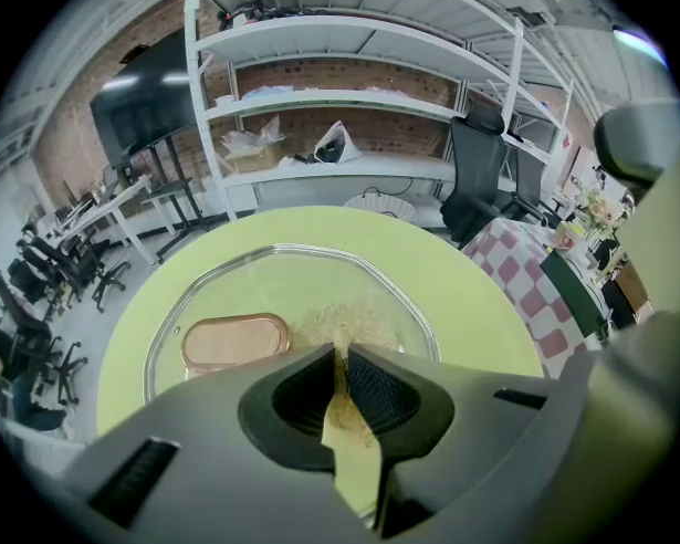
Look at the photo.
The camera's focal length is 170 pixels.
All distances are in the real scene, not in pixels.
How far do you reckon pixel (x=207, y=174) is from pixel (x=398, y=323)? 208.0 cm
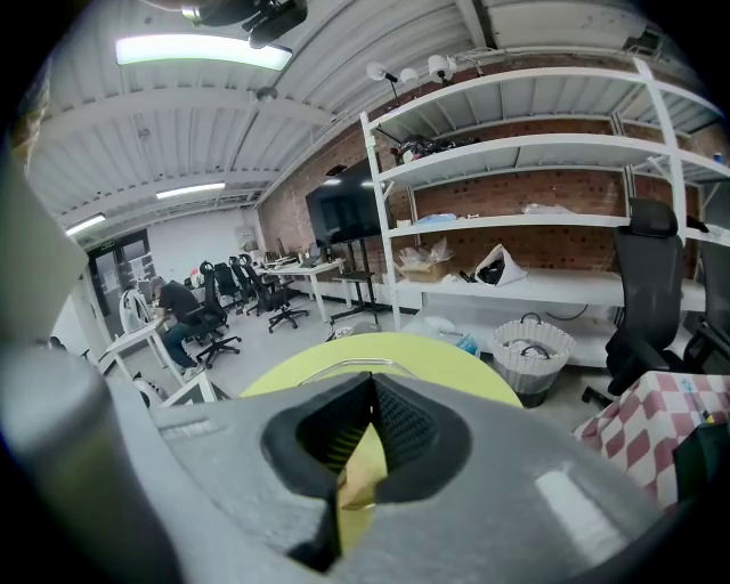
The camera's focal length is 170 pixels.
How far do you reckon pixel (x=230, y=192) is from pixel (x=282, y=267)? 230.0 cm
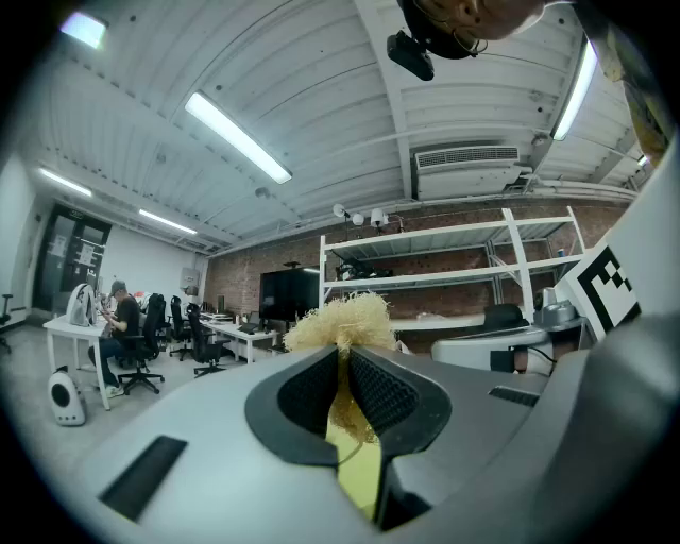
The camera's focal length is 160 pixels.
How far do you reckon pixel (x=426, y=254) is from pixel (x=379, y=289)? 79.2 cm
